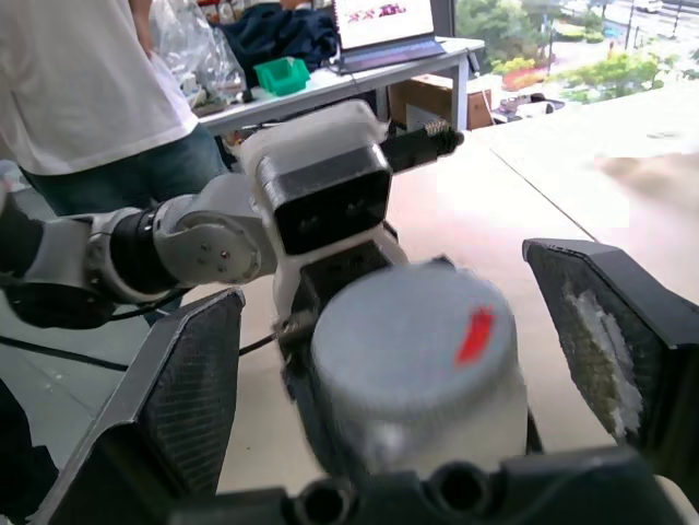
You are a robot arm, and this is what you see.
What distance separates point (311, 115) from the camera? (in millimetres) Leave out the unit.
139
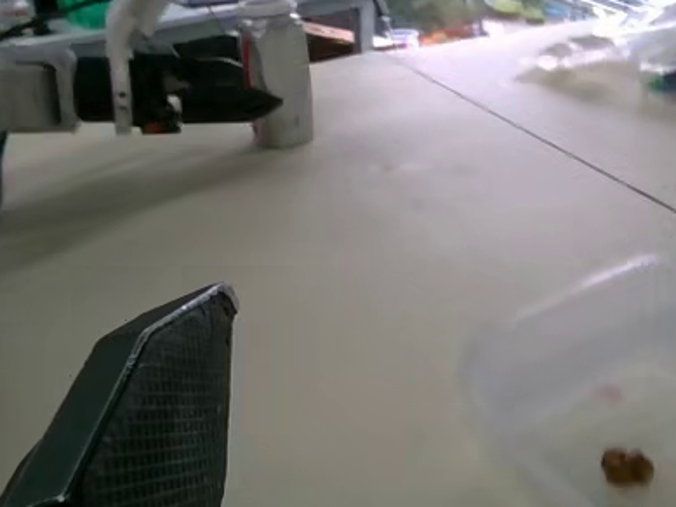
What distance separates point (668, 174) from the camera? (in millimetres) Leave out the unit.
435
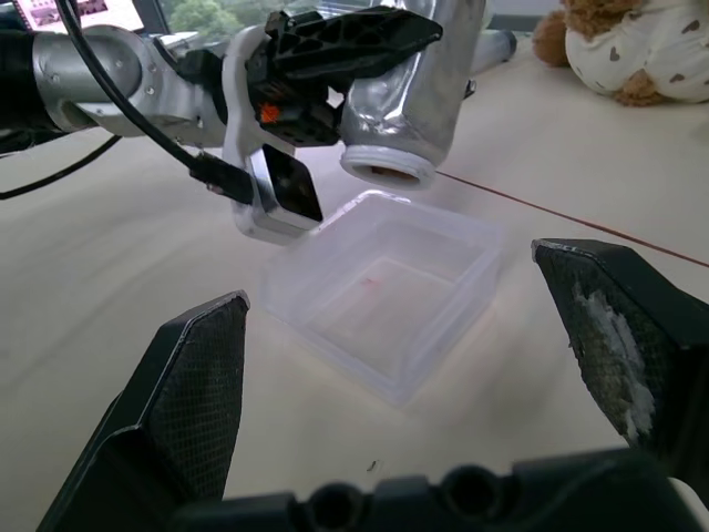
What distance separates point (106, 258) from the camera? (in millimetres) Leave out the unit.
322
